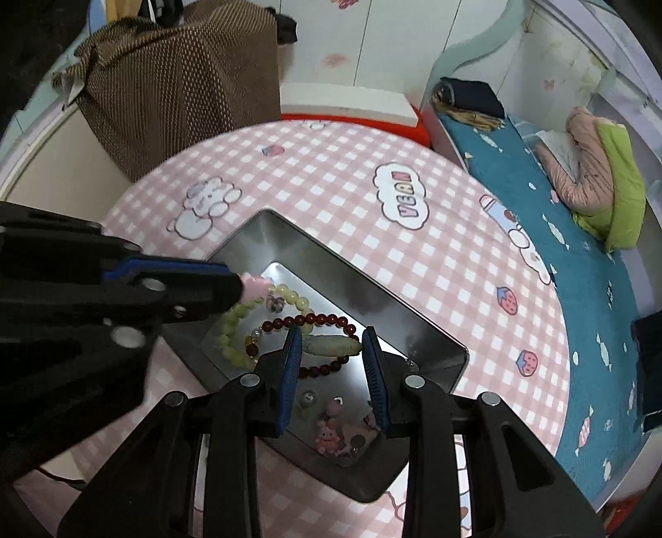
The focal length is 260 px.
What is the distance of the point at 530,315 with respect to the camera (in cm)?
19.9

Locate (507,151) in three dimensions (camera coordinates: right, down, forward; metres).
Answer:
(0.805, -0.536, 0.865)

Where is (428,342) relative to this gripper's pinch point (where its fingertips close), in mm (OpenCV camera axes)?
(55, 5, 6)

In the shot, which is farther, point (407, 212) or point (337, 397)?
point (407, 212)

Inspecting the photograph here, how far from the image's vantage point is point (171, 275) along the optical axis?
7.5 cm

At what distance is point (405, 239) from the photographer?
0.742 feet

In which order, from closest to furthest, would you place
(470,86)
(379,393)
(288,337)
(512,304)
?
(379,393) < (288,337) < (512,304) < (470,86)

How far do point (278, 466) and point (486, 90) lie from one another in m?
1.427

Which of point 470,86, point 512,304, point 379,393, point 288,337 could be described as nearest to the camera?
point 379,393

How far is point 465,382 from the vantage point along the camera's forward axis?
16.8 cm

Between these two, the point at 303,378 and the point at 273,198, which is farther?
the point at 273,198

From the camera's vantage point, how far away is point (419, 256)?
0.219 metres

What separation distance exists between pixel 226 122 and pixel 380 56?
0.922 m

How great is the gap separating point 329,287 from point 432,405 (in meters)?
0.114

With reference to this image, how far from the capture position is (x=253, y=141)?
27.9 cm

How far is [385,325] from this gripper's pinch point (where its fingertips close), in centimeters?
4.4

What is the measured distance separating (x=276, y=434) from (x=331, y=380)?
102mm

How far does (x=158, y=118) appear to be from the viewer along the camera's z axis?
0.465m

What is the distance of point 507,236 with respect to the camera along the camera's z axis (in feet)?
0.799

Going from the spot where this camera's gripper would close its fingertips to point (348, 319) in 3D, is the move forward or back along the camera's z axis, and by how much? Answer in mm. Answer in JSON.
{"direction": "forward", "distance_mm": 54}

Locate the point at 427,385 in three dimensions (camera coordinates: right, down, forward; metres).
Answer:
(0.032, 0.038, 0.073)

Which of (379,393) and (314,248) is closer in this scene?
(379,393)

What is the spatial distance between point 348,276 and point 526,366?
19.8 centimetres

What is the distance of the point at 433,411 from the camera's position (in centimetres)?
6.1

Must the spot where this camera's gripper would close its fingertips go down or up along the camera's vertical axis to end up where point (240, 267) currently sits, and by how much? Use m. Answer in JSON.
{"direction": "up", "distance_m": 0.038}

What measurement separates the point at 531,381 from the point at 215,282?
0.869 ft

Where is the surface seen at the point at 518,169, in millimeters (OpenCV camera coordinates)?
(802, -427, 812)
